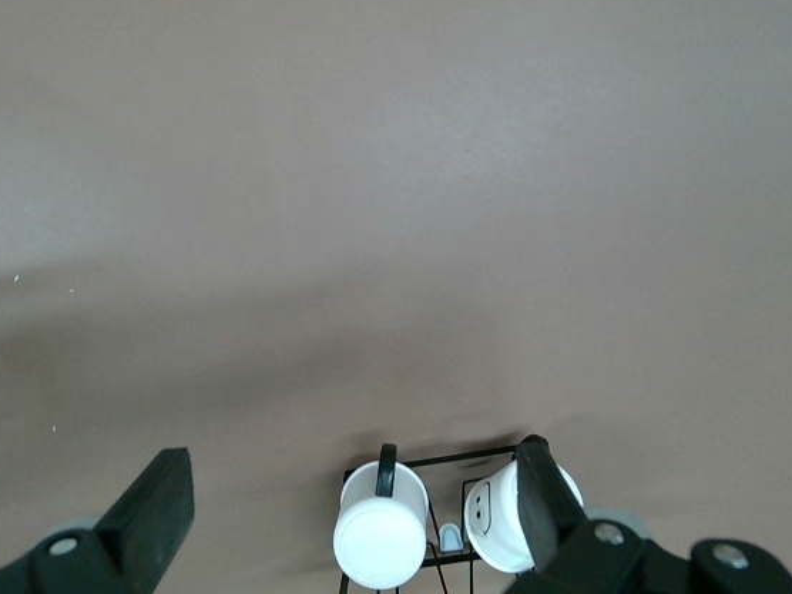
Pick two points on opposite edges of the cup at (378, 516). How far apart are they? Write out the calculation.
True size ~ 8.2 cm
Endpoints: (339, 514), (424, 520)
Apparent size = sqrt((424 - 339)**2 + (520 - 514)**2) = 85 px
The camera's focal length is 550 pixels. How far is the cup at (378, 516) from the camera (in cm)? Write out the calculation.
Distance from the camera = focal length * true size / apparent size = 550 * 8.2 / 85 = 53.1 cm
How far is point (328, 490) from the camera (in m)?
0.66
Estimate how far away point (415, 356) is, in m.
0.64
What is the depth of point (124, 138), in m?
0.61
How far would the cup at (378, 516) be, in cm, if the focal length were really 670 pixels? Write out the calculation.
Distance from the camera = focal length * true size / apparent size = 670 * 8.2 / 85 = 64.6 cm
